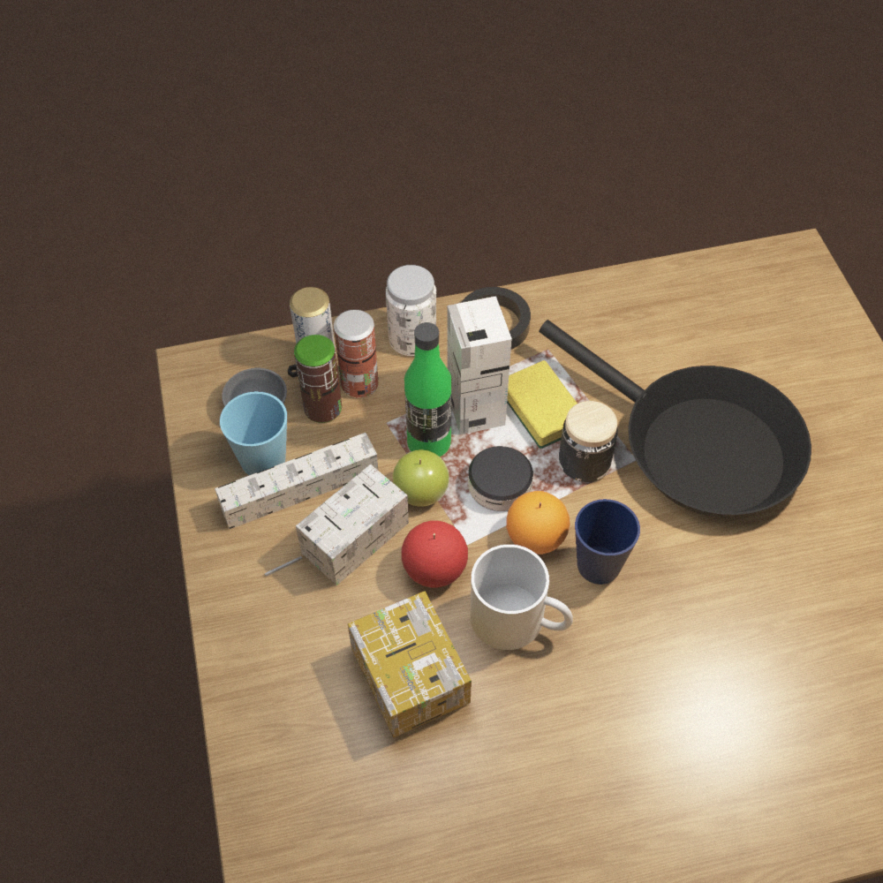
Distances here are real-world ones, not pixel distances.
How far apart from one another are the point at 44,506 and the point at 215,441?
3.592 ft

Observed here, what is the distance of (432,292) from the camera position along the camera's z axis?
1577mm

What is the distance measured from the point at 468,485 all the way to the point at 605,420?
199 mm

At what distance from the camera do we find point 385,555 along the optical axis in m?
1.48

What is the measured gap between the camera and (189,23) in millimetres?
3476

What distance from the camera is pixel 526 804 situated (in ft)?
4.25

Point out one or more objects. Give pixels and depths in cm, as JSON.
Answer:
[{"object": "cup", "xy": [255, 427], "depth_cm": 155.0}]

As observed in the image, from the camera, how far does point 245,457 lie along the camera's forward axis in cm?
149.2

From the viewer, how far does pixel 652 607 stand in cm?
143.3

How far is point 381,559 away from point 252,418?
0.26m

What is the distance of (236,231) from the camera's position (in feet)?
9.78

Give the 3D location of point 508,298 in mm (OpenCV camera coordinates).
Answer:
(98, -210, 1693)

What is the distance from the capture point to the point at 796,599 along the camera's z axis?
4.719ft

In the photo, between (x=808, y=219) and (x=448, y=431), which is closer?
(x=448, y=431)

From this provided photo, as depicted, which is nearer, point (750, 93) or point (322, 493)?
point (322, 493)

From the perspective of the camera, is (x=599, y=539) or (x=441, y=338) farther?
(x=441, y=338)

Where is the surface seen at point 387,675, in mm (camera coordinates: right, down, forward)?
(-62, 266, 1313)

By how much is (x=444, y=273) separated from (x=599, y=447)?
4.918ft
